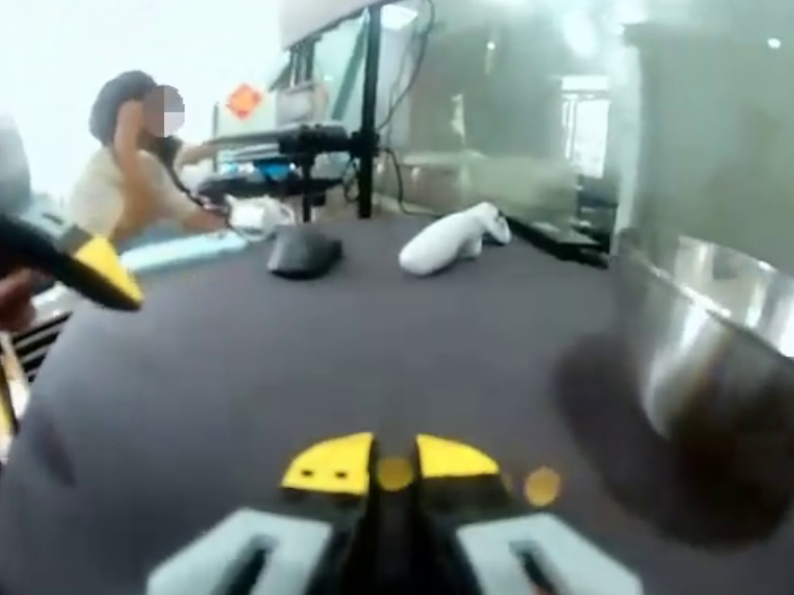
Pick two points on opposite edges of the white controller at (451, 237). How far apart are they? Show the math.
Physical size: about 4.6 cm
Opposite edges: (444, 219), (459, 258)
Size in the image = sqrt((459 - 444)^2 + (258 - 219)^2) = 42 px
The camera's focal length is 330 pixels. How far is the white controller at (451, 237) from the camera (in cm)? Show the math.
Distance = focal length * physical size / size in the image = 330 * 4.6 / 42 = 36.1 cm
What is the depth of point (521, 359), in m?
0.19
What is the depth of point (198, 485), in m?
0.10
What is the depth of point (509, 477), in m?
0.11
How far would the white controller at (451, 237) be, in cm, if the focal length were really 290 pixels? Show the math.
Distance = focal length * physical size / size in the image = 290 * 4.6 / 42 = 31.8 cm
